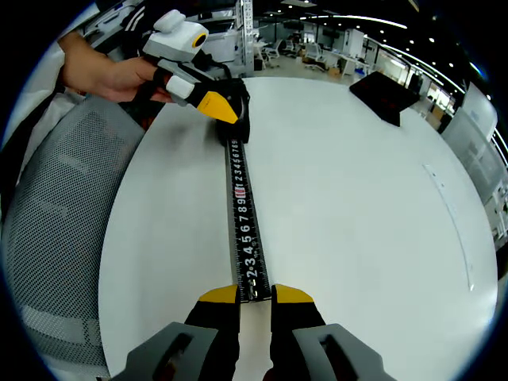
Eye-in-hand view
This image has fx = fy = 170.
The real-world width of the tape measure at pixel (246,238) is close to 2.5 cm.
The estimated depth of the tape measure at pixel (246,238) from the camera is 13.9 cm.
